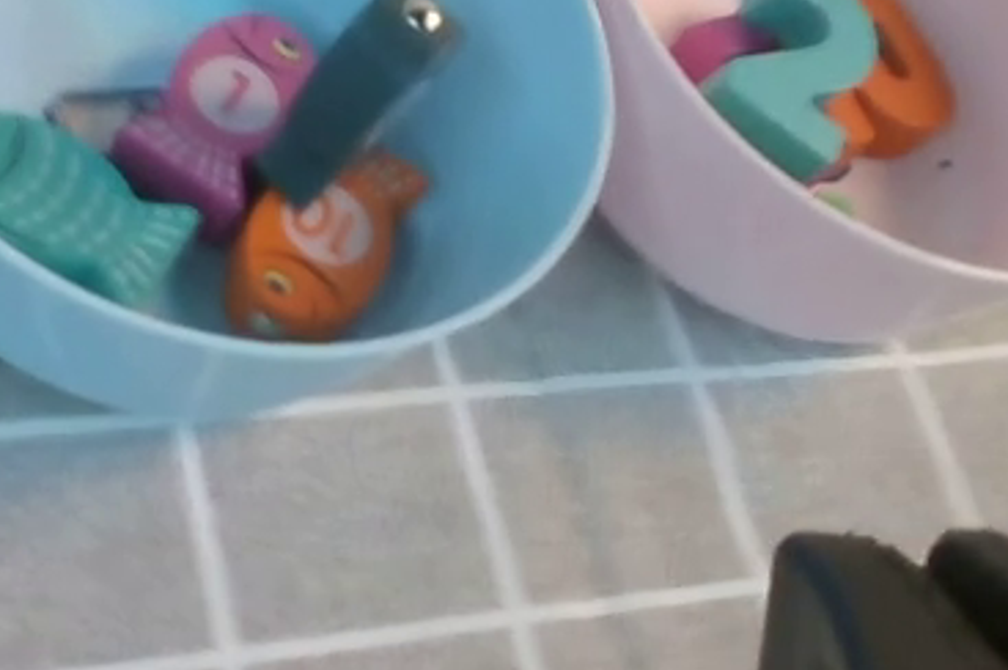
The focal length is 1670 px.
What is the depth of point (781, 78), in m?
0.298
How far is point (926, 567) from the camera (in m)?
0.109
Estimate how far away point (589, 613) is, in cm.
26.1
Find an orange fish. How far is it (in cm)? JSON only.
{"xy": [306, 264], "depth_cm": 25.3}
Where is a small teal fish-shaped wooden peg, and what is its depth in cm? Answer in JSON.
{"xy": [15, 168], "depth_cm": 24.8}
